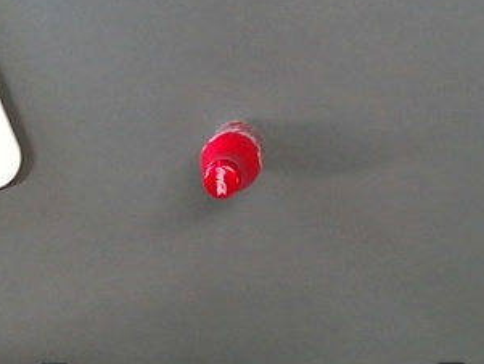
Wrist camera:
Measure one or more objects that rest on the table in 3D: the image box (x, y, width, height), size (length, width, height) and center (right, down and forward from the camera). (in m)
1. red bottle: [201, 121, 61, 77], [0.048, 0.044, 0.150], [-0.007, -0.025, 0.558] m

